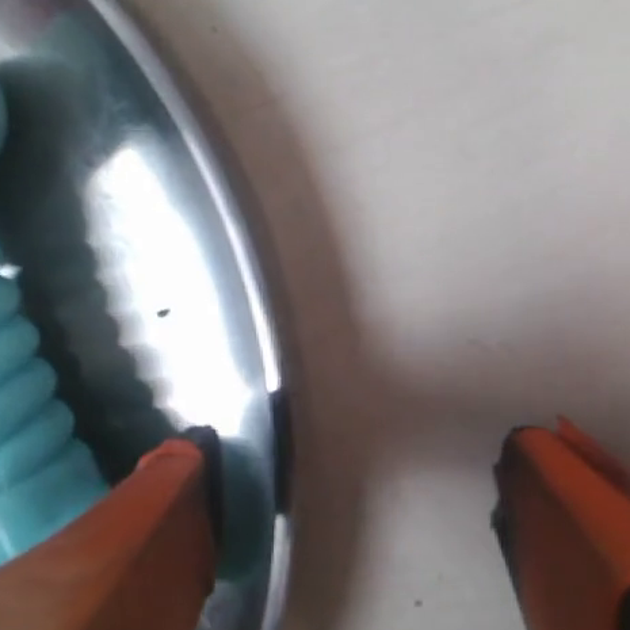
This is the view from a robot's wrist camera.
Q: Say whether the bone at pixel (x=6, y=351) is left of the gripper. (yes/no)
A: Yes.
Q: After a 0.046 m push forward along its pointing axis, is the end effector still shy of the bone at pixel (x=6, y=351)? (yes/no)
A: No.
